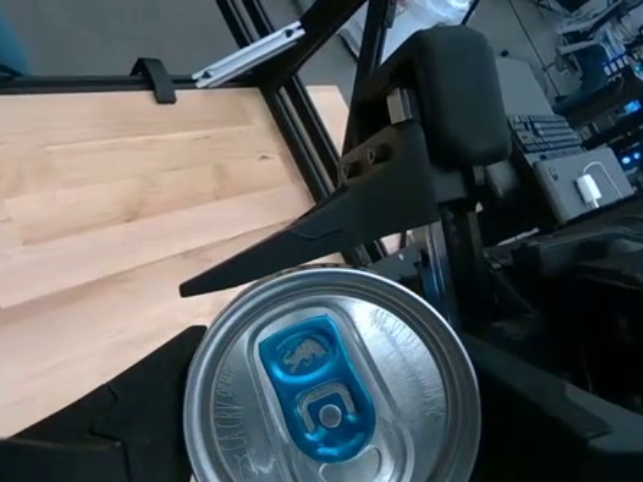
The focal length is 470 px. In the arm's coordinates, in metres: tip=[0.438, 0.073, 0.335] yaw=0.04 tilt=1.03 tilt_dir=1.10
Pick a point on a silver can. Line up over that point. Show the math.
Silver can: at (333, 394)
Spot straight below the gripper: (4, 454)
Offset right in the picture ≈ -0.016 m, ignoring height (the point only appears right of the landing spot because of the viewpoint)
Offset up in the picture ≈ -0.017 m, ignoring height (the point only appears above the landing spot because of the viewpoint)
Picture right, in the arm's axes = (cos(yaw), sin(yaw)) = (cos(0.04), sin(0.04)) = (0.999, 0.040)
Picture up, in the arm's axes = (-sin(yaw), cos(yaw)) = (-0.040, 0.999)
Move = offset right × picture right + offset up × picture up = -0.016 × (0.999, 0.040) + (-0.017) × (-0.040, 0.999) = (-0.015, -0.018) m
Goal = tip + move = (0.438, 0.073) + (-0.015, -0.018) = (0.423, 0.055) m
Length of the move = √((-0.015)² + (-0.018)²) = 0.023 m
Lined up before the move (within 0.02 m)? 0.023 ≥ 0.02, so no
